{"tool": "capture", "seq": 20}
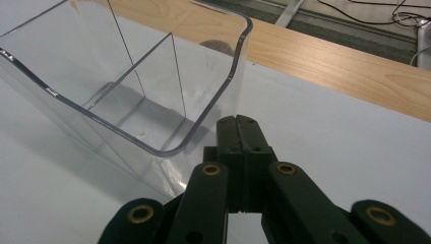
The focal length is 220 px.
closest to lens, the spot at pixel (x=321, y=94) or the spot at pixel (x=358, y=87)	The spot at pixel (x=321, y=94).
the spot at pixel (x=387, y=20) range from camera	130.1 centimeters.
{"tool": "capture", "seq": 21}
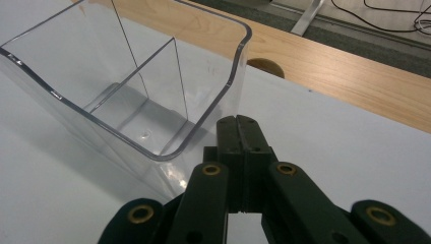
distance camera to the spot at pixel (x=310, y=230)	4.9 centimeters.
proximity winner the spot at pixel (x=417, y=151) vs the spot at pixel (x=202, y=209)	The spot at pixel (x=202, y=209).
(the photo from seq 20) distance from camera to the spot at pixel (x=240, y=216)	13.9 centimeters.
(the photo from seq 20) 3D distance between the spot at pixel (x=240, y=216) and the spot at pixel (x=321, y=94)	12.8 centimeters.
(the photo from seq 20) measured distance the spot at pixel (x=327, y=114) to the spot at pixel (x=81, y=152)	19.7 centimeters.
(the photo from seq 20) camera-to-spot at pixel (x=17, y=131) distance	17.3 centimeters.
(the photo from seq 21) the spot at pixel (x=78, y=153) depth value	16.6 centimeters.
